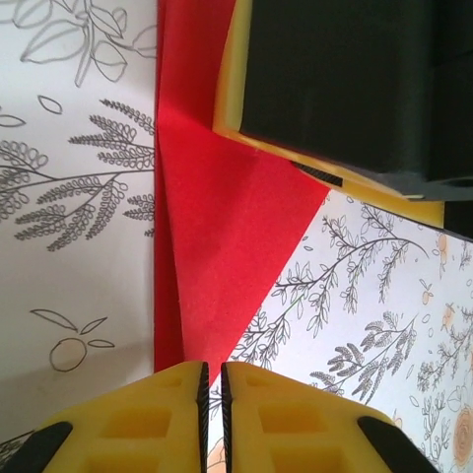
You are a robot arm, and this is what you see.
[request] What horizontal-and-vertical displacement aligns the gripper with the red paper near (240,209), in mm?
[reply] 9mm right, 25mm up
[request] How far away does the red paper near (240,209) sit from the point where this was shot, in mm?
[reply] about 126mm
